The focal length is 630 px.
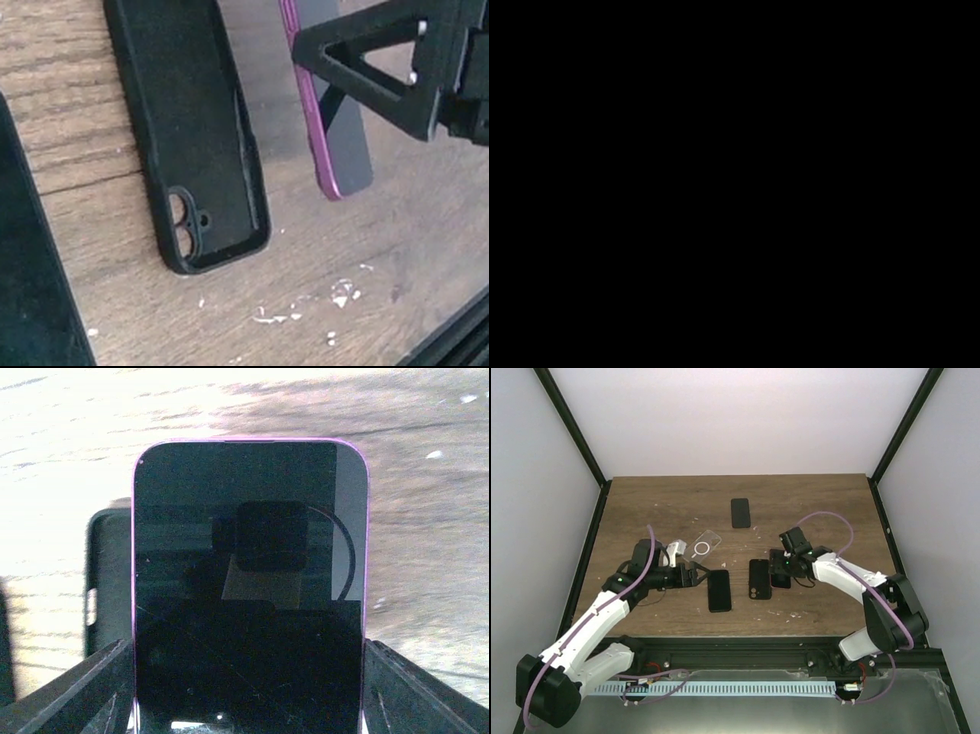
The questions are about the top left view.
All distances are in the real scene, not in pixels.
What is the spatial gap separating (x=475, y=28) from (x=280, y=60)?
0.535 feet

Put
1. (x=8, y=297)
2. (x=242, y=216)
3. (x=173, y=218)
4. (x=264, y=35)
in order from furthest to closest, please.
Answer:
(x=264, y=35) → (x=242, y=216) → (x=173, y=218) → (x=8, y=297)

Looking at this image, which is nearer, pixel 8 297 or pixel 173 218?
pixel 8 297

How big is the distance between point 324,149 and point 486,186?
36.2 cm

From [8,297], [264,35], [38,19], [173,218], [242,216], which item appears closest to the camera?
[8,297]

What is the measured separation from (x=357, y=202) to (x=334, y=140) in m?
0.130

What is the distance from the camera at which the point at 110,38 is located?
30.6cm

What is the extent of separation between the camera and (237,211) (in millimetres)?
348

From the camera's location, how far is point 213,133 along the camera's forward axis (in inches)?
13.45

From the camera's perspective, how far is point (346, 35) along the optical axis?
11.71 inches

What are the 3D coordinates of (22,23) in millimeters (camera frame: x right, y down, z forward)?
(-98, -71, 268)

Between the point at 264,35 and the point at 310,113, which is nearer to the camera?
the point at 310,113

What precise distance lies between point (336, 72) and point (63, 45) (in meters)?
0.127

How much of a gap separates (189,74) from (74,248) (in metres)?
0.115

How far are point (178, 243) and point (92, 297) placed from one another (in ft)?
0.163

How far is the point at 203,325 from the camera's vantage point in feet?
1.060

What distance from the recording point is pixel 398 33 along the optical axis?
0.321 meters

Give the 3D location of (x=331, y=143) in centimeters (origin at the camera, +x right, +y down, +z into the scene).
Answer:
(4.4, -2.0, 33.1)

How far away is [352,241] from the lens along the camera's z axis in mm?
442

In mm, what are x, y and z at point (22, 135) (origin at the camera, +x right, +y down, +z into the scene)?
(-95, -20, 260)

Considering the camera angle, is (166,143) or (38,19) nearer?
(38,19)

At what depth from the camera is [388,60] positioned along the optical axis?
1.573 feet

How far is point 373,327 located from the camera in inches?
17.51
